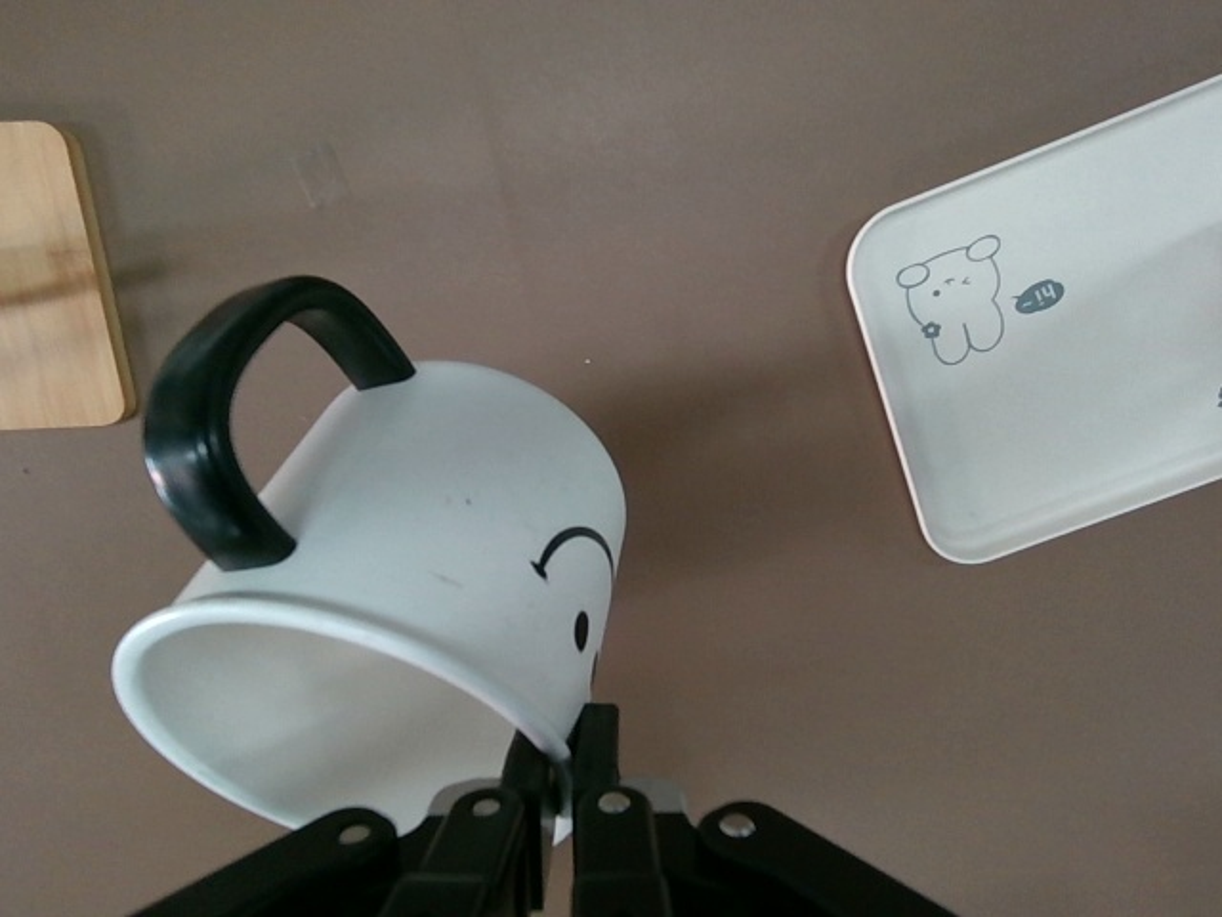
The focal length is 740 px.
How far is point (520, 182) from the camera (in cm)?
39.8
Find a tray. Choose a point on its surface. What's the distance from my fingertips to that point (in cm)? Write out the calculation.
Where the fingertips would meet: at (570, 746), depth ≈ 16.4 cm
Tray: at (1070, 365), depth ≈ 42.5 cm
Ahead = object depth − fingertip depth = 42.5 − 16.4 = 26.1 cm
Right of the fingertips ≈ 27.3 cm
Down from the fingertips ≈ -12.1 cm
Total distance = √(ahead² + right² + down²) = √(26.1² + 27.3² + (-12.1)²) = 39.7 cm
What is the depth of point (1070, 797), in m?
0.498
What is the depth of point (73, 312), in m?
0.400
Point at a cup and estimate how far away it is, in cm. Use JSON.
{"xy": [430, 554], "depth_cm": 13.4}
